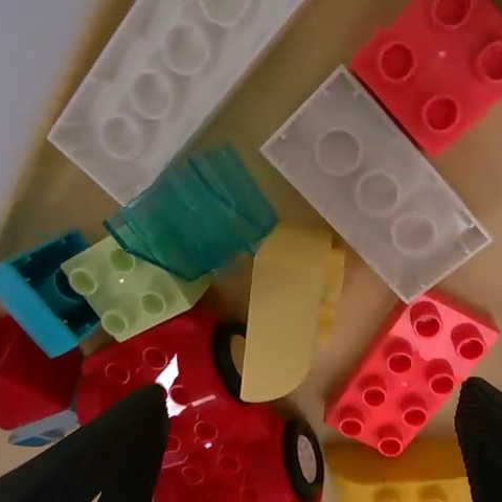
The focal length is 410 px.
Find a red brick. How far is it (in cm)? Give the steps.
Position in the image: (412, 371)
Endpoints: (372, 344), (445, 402)
Size in the image = √((445 - 372)² + (402 - 344)²) = 93 px
Actual size ≈ 3.2 cm
Distance = focal length · actual size / size in the image = 410 · 3.2 / 93 = 14.1 cm
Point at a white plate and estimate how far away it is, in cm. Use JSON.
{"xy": [377, 189], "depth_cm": 11.7}
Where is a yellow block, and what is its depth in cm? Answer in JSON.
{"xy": [402, 473], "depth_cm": 15.0}
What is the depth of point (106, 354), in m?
0.139
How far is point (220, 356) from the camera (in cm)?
13.7
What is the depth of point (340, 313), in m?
0.146
